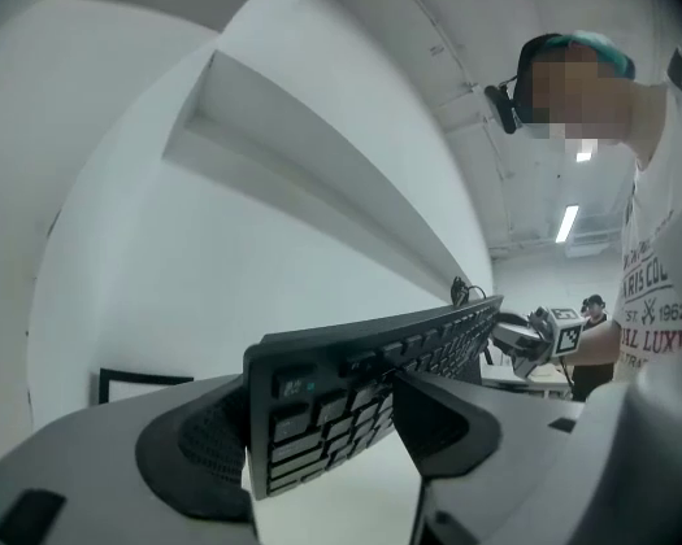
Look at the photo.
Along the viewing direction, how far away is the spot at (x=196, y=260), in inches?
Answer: 11.5 inches.
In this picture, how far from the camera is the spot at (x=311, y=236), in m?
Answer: 0.487 meters.
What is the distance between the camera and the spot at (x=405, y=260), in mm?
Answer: 873 millimeters.
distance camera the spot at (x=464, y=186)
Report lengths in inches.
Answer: 76.3 inches.
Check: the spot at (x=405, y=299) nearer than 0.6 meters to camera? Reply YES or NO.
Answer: NO.
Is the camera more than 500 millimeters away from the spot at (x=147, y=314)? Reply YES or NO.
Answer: NO.
